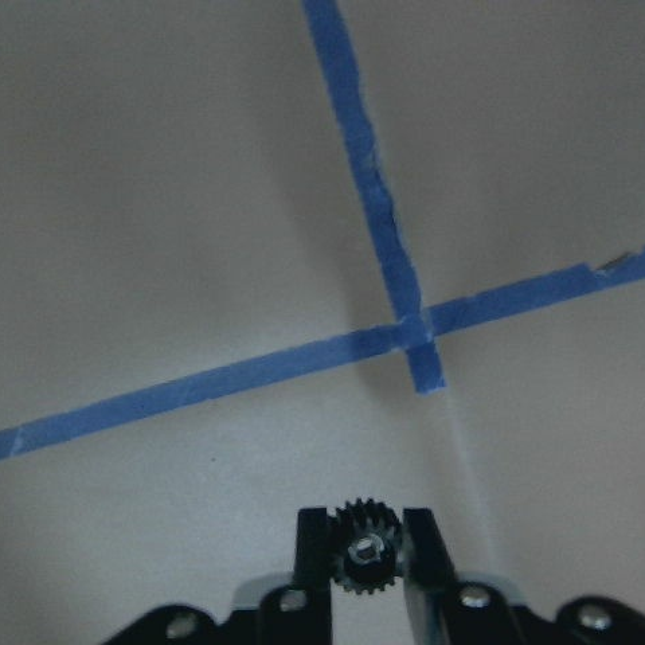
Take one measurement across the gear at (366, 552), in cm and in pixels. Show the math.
Physical size: about 2.2 cm
Edge pixels: (366, 500), (366, 591)
Size in pixels = 591 - 500 = 91 px
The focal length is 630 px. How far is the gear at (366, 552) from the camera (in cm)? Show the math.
Depth = focal length * physical size / size in pixels = 630 * 2.2 / 91 = 15.2 cm
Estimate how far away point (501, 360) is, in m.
0.197
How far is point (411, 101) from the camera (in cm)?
17.7
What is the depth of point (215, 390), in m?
0.204
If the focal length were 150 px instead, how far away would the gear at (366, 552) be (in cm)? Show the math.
Depth = focal length * physical size / size in pixels = 150 * 2.2 / 91 = 3.6 cm
